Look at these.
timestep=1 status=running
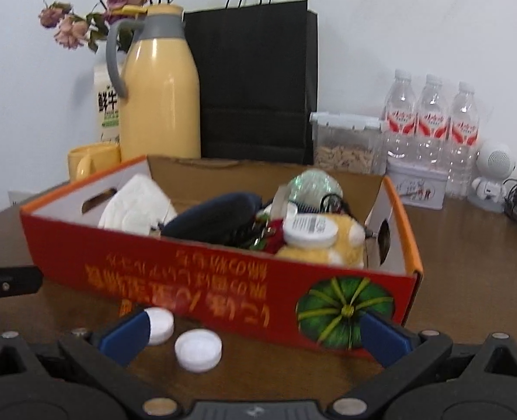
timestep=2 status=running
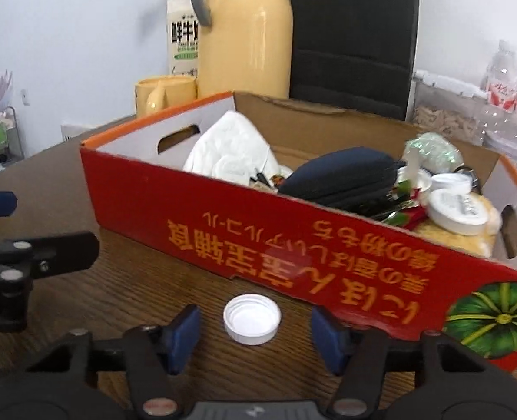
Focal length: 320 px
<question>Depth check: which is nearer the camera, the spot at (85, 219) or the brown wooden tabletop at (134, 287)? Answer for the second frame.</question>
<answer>The brown wooden tabletop at (134, 287) is closest.</answer>
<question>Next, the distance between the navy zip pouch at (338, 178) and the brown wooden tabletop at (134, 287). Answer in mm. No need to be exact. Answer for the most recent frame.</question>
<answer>Around 138 millimeters.</answer>
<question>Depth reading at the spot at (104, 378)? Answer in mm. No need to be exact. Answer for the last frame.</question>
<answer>Approximately 127 millimeters.</answer>
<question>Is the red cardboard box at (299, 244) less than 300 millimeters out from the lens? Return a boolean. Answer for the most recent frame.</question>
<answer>True</answer>
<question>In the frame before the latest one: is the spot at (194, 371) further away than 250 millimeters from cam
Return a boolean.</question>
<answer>False</answer>
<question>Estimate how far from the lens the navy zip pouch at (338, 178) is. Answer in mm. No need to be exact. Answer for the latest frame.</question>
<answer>The depth is 166 millimeters.</answer>
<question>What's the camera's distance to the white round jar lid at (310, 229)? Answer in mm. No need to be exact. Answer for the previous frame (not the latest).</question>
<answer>Looks like 228 millimeters.</answer>
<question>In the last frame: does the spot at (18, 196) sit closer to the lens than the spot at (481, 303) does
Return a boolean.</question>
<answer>False</answer>
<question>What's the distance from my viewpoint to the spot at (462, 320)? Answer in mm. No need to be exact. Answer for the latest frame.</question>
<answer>The camera is 131 millimeters from the spot at (462, 320).</answer>
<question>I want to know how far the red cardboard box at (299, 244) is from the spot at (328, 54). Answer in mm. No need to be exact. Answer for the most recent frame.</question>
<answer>roughly 420 millimeters</answer>
